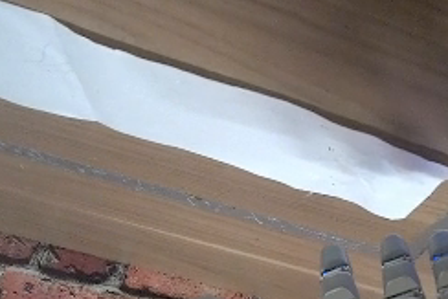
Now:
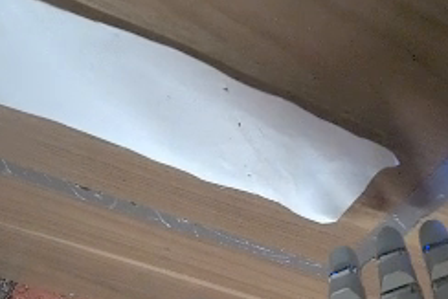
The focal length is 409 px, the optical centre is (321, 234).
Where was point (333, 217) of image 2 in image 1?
[402, 215]
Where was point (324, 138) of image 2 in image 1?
[391, 161]
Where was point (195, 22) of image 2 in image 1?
[297, 92]
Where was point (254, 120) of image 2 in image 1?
[336, 150]
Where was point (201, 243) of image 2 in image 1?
[285, 234]
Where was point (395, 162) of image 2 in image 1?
out of view
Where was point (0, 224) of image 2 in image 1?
[126, 223]
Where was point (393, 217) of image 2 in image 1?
out of view
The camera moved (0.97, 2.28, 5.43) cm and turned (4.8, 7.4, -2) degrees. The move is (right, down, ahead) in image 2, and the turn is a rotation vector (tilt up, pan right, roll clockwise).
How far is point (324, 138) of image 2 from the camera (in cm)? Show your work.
Match in image 1: (391, 161)
Lens distortion: small, but non-square pixels can throw off triangulation
Depth ≈ 18.8 cm
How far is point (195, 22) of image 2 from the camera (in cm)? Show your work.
Match in image 1: (297, 92)
Lens distortion: small, but non-square pixels can throw off triangulation
Depth ≈ 14.9 cm
